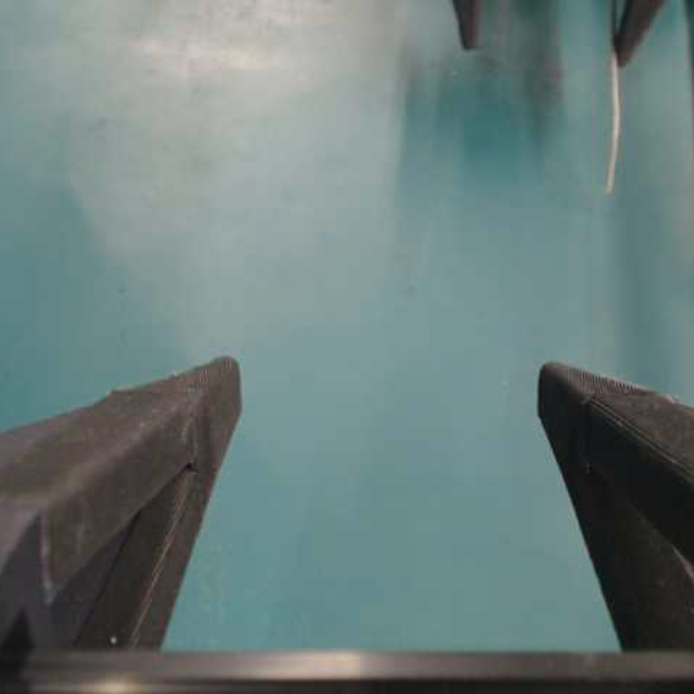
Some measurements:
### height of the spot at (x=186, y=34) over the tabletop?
It's 0.0 in up.

